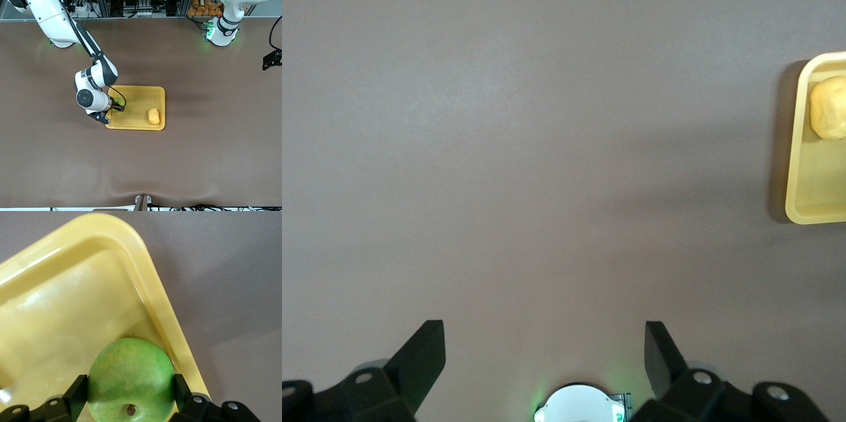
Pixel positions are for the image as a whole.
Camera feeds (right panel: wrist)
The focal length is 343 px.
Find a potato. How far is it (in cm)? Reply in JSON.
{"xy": [830, 108], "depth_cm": 50.0}
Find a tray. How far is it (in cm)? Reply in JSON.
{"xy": [812, 205], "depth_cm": 56.7}
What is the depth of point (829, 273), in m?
0.599
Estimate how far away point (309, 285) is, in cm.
64.0
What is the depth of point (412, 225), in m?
0.601
